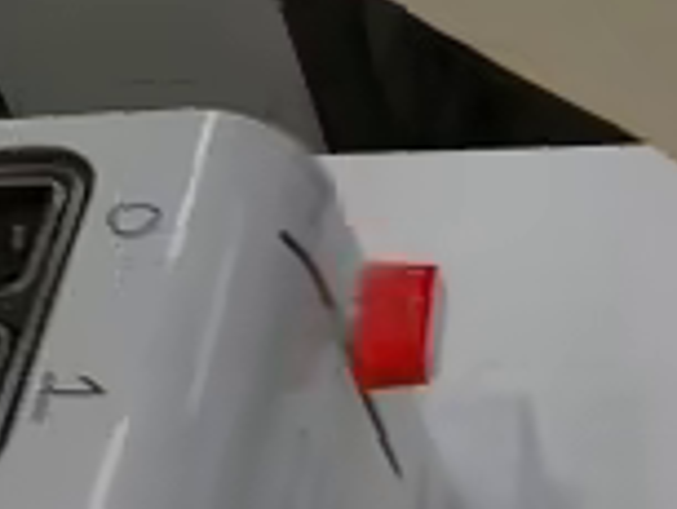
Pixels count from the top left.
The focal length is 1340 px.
Query: Verify: the spot at [457, 174] has smaller depth from the camera than the spot at [165, 471].
Result: Nope
Query: In this picture, how far from the camera is the spot at [267, 143]? Tell me briefly.
Result: Looks like 338 mm.
Query: 570 mm: is the spot at [143, 117] farther than that from the camera?
Result: Nope
Query: From this vantage point, how far off is the spot at [639, 263]? Tell me briefly.
Result: Close to 585 mm.
Query: depth from camera for the spot at [342, 68]
Tell me briefly.
Result: About 1389 mm.
Query: Give the depth of the spot at [6, 258] relative to the camera. Tell me briefly.
Result: I'd estimate 339 mm.
Query: Let me check the distance from the spot at [342, 68] to the spot at [165, 471]. Tell me briefly.
Result: I get 1143 mm.
Query: What is the Euclidean distance between the spot at [267, 143] and the spot at [457, 174]? Tell me briefly.
Result: I'd say 319 mm.
